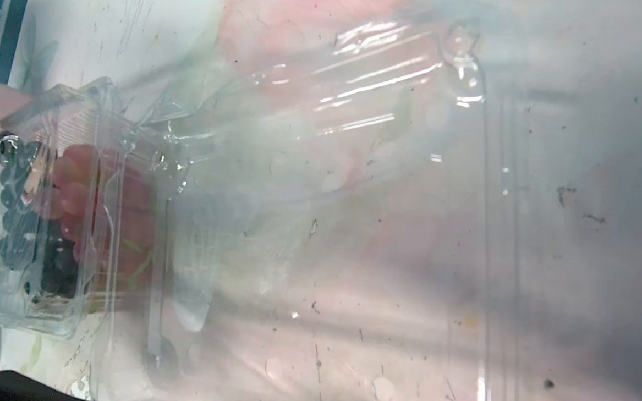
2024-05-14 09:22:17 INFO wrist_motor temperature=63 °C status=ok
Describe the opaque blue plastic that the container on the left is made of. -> The container on the left is actually made of clear, see-through plastic, not opaque blue.
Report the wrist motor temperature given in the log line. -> The wrist motor temperature in the log is 63 °C.
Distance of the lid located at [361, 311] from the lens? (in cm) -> roughly 16.7 cm
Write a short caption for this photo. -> Clear plastic container with grapes inside
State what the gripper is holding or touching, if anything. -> No gripper fingers can be clearly made out, so I can't tell whether it is holding or touching anything.
